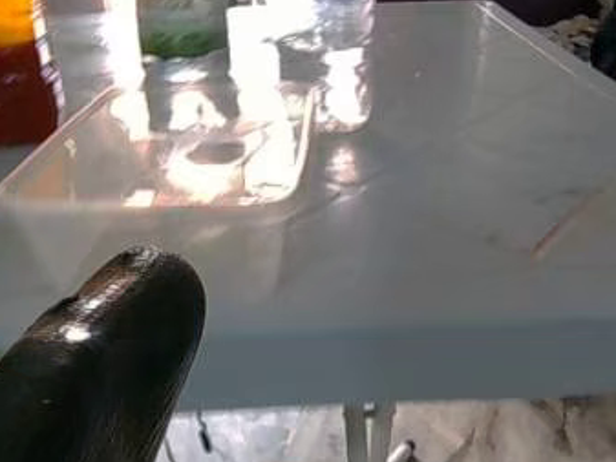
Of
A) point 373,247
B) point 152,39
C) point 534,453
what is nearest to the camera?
point 373,247

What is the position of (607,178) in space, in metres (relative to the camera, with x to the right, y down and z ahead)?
(0.164, -0.029, 0.398)

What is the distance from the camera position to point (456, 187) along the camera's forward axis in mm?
397

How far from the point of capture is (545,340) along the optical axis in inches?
10.68

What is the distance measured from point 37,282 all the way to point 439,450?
40.97 inches

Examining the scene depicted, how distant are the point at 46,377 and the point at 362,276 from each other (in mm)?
244

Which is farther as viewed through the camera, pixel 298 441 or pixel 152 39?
pixel 298 441

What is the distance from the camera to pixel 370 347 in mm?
274

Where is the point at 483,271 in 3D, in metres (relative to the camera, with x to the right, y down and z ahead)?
(0.075, 0.017, 0.311)

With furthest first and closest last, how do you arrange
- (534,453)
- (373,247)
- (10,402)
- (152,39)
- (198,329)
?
1. (534,453)
2. (152,39)
3. (373,247)
4. (198,329)
5. (10,402)

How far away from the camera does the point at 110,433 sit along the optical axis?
0.237ft

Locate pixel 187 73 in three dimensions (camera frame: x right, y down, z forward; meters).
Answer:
(-0.075, -0.099, 0.482)

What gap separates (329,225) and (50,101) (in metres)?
0.233

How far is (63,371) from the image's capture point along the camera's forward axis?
0.234 feet

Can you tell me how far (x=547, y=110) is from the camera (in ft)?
1.713

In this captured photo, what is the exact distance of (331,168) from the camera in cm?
42.7

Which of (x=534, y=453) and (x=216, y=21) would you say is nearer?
(x=216, y=21)

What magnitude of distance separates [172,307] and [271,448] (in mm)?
1245

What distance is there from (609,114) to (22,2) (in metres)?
0.383

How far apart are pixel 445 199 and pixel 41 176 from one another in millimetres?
216

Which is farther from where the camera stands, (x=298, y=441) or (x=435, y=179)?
(x=298, y=441)

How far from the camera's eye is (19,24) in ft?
1.502

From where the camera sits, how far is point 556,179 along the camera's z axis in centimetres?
40.1
